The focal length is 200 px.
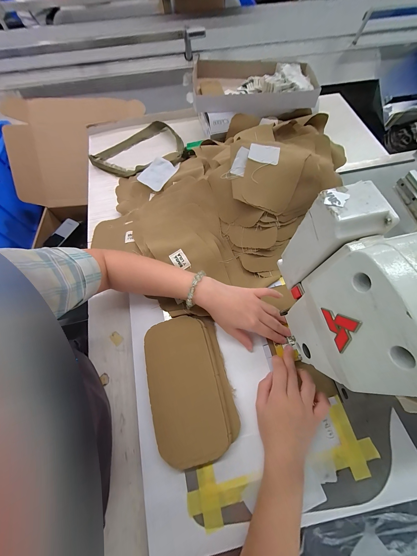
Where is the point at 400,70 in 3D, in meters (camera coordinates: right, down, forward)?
(0.906, -0.983, 0.961)

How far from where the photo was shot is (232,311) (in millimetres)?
320

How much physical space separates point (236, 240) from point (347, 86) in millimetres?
1195

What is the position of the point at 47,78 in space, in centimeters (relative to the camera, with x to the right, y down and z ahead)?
(-61.2, -76.0, 77.2)

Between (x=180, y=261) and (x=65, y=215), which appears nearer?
(x=180, y=261)

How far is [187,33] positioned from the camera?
78.1cm

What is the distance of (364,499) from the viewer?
0.907 feet

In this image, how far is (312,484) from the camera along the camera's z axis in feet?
0.92

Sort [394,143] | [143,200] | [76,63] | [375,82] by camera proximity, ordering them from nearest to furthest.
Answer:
1. [143,200]
2. [394,143]
3. [76,63]
4. [375,82]

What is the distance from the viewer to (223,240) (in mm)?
417

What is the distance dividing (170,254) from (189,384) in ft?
0.74

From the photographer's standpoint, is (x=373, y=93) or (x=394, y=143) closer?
(x=394, y=143)

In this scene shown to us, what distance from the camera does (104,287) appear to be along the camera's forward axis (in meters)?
0.36

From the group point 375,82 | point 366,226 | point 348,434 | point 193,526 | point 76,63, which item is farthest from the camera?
point 375,82

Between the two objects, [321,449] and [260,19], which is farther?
[260,19]

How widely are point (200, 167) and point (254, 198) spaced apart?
0.642 ft

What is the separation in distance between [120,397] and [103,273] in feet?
0.70

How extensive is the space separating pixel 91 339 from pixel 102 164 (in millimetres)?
443

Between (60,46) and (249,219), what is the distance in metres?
1.01

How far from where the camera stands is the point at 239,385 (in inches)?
13.13

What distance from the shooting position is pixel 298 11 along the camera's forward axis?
3.552ft

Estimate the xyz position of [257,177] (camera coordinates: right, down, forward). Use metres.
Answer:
(0.085, -0.176, 0.355)

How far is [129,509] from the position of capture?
0.29 meters
